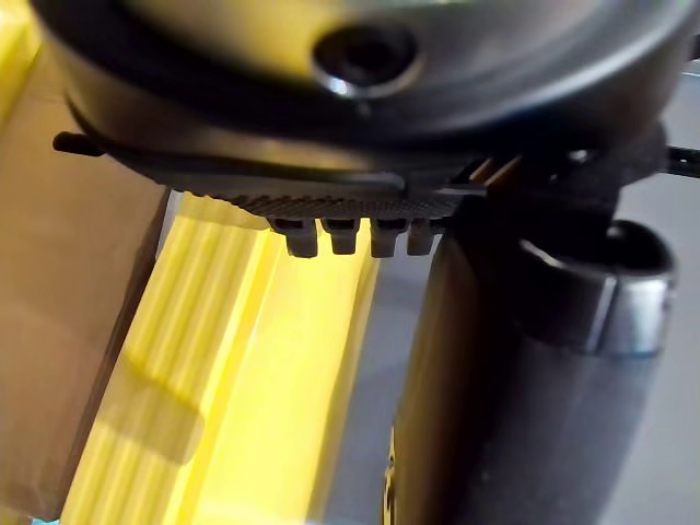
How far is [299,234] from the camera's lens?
117mm

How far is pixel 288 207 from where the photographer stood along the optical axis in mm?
78

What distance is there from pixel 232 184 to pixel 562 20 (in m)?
0.055

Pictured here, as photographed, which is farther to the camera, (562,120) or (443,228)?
(443,228)

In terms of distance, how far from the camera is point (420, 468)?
6.5cm

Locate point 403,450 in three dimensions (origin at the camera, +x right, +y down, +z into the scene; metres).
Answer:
(0.009, 0.039, 0.075)

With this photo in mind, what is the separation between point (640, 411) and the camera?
0.158ft

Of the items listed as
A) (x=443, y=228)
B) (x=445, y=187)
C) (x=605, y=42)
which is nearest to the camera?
(x=605, y=42)

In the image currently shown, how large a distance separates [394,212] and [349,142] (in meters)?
0.033

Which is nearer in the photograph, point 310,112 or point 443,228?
point 310,112

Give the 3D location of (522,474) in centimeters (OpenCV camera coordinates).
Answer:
(2.4, 3.0, 5.0)

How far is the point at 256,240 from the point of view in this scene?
0.512 feet

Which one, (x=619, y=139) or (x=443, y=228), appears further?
(x=443, y=228)

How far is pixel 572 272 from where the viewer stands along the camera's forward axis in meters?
0.042

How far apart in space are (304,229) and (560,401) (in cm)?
9.1

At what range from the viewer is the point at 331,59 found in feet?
0.137

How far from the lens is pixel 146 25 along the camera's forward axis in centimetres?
4.0

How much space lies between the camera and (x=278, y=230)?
0.114 meters

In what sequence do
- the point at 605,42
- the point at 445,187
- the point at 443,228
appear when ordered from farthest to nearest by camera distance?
the point at 443,228
the point at 445,187
the point at 605,42

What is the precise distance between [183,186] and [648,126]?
8.3 cm

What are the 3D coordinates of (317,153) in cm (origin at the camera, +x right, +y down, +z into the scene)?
(-0.7, -1.9, 5.0)
